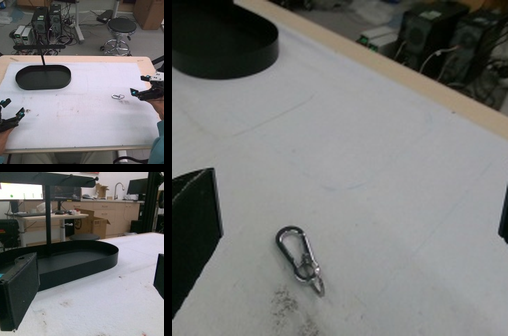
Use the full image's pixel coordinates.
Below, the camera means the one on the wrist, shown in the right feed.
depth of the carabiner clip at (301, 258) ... 22 cm
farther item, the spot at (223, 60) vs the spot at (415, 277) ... the spot at (223, 60)
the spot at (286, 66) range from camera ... 41 cm
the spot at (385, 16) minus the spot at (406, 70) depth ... 190 cm
